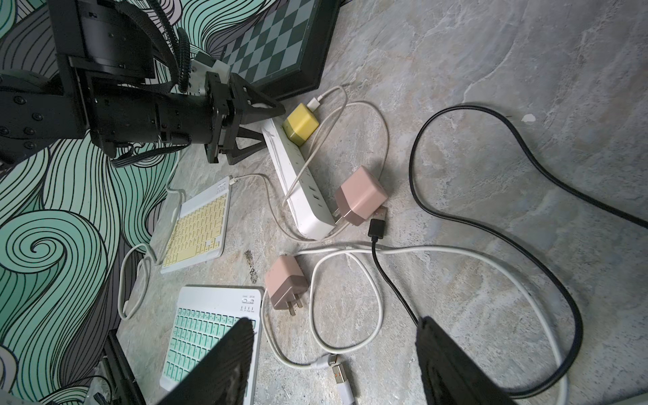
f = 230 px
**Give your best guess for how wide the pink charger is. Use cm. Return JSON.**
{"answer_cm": 4.8}

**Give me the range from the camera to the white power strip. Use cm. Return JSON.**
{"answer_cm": 26.2}

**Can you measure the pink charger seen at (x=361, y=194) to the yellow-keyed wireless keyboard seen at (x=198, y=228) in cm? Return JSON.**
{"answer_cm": 39.4}

